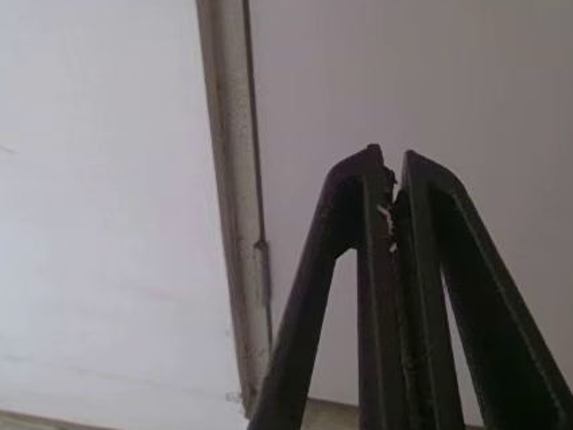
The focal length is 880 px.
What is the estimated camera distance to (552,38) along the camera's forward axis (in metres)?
0.67

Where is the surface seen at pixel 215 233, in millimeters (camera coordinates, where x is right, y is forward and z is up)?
(-69, 872, -19)

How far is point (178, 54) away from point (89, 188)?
0.20 m

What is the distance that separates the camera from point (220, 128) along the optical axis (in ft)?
2.61

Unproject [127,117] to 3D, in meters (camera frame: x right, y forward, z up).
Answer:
(-0.139, 0.785, 0.086)

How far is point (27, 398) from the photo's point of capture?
120.6cm

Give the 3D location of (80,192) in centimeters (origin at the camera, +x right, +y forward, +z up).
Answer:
(-20.1, 86.9, 2.2)

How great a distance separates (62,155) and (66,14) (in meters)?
0.17

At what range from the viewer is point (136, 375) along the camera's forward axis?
1.10m

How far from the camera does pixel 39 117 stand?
0.81m

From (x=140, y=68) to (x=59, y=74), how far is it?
3.06 inches

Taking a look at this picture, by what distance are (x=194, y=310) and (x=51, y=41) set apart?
355 millimetres

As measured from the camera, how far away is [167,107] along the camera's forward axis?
0.76 meters

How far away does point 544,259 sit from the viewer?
84.4 cm

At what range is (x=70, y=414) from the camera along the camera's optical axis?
47.69 inches

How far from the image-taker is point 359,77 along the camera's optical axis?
73.6cm

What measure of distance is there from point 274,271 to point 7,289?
32.1 cm
